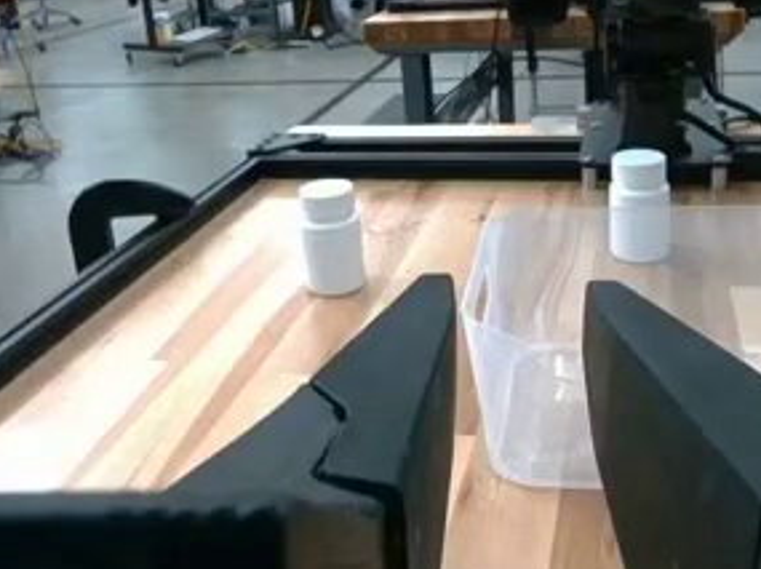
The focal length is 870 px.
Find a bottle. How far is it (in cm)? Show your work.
Location: (329, 217)
Edge pixels: (326, 179), (336, 294)
Size in the image = √((336 - 326)² + (294 - 179)²) = 115 px
Real size ≈ 8.0 cm
Distance = focal length × real size / size in the image = 870 × 8.0 / 115 = 60.5 cm
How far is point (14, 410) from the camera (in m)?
0.493
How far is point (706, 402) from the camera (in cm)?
7.3
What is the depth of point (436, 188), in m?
0.811
